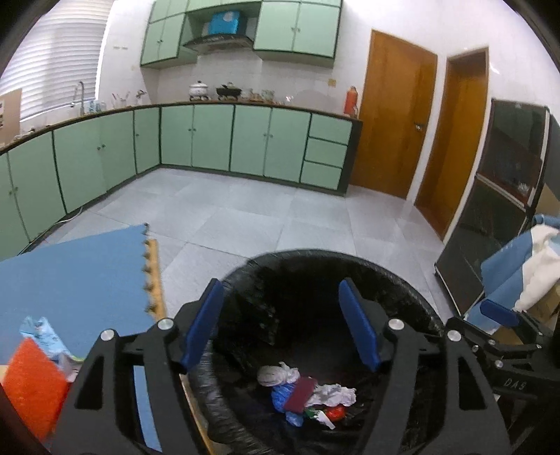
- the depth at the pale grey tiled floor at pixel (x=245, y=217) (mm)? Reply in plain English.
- The camera sees the pale grey tiled floor at pixel (x=245, y=217) at a depth of 1488 millimetres.
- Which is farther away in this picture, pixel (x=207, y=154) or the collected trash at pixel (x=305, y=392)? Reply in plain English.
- As for pixel (x=207, y=154) and the collected trash at pixel (x=305, y=392), the farther away is pixel (x=207, y=154).
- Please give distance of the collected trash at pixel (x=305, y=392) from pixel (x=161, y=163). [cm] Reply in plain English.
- The distance separating the collected trash at pixel (x=305, y=392) and pixel (x=161, y=163) is roughly 265.4 centimetres.
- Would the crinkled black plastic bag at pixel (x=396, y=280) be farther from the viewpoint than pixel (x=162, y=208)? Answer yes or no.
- no
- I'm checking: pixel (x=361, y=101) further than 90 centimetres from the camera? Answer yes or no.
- yes
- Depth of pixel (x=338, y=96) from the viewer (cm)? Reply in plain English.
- Seen from the camera, pixel (x=338, y=96) lies at a depth of 202.9 centimetres.
